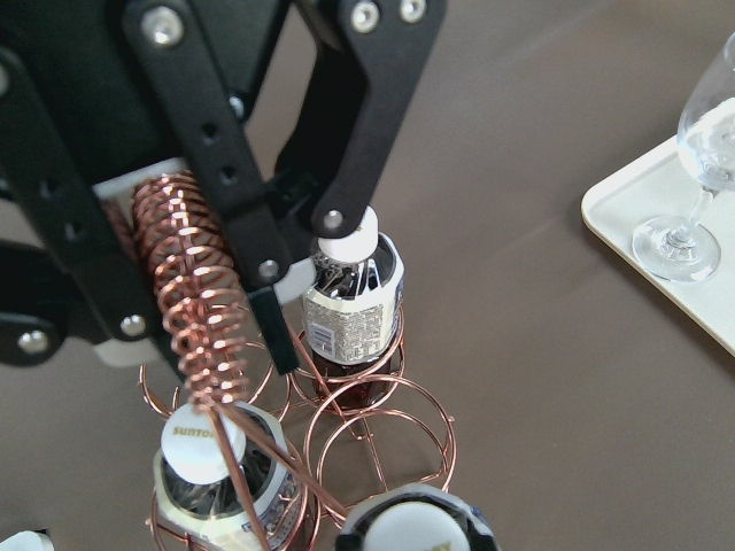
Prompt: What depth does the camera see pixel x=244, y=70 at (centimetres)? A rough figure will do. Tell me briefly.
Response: Relative to the camera, pixel x=244, y=70 sits at a depth of 10 centimeters.

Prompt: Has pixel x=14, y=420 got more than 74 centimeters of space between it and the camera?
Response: no

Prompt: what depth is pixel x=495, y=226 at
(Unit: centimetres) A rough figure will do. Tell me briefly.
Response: From the viewpoint of this photo, pixel x=495, y=226 is 51 centimeters away.

